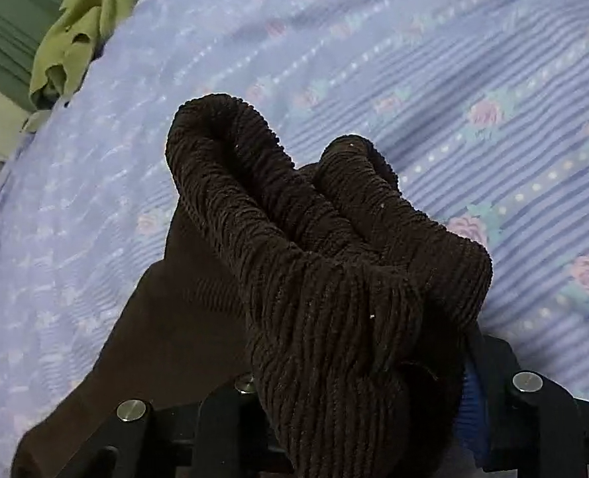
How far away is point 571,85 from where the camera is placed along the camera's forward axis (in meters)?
0.161

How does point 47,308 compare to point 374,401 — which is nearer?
point 374,401

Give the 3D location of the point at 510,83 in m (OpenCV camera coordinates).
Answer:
(0.112, -0.083, 0.183)

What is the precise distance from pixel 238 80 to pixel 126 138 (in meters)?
0.185

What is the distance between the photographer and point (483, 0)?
21.3cm

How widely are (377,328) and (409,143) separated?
0.526 ft

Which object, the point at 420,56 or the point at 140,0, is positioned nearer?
the point at 420,56

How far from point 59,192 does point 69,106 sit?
14.96 inches

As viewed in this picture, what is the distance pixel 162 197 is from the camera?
1.109 ft

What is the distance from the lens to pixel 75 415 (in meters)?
0.239

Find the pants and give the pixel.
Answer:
(163,354)

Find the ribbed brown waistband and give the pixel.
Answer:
(330, 255)

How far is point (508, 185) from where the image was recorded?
0.555ft

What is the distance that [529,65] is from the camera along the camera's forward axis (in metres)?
0.179

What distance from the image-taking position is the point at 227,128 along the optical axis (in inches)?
4.10

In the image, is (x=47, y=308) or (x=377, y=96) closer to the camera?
(x=377, y=96)

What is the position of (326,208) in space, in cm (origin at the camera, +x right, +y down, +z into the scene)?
(0.8, -0.8, 10.5)

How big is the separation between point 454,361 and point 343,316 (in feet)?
0.099

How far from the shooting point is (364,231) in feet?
0.340
